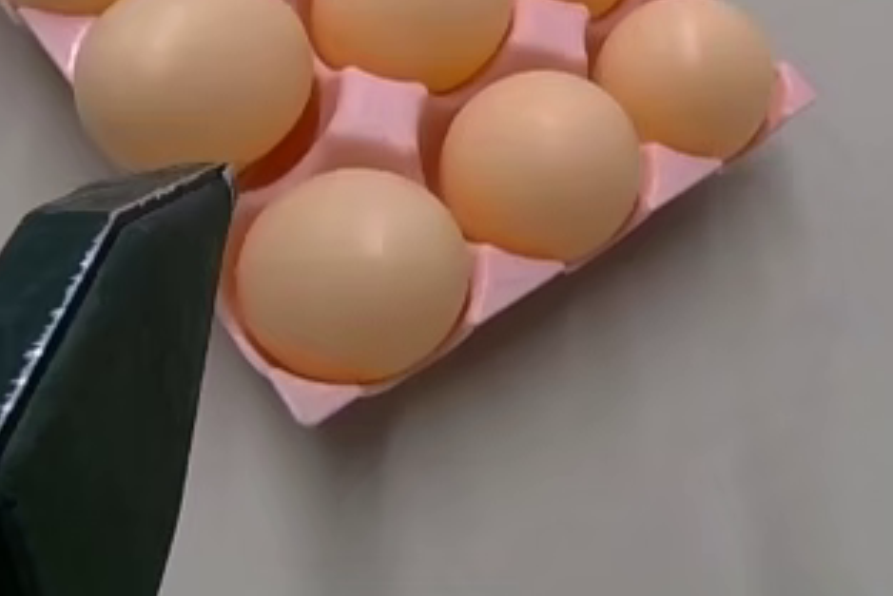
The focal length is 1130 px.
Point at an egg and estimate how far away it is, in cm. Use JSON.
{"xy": [352, 272], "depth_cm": 19.3}
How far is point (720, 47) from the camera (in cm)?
24.0
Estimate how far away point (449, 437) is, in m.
0.21
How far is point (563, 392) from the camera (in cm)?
22.0
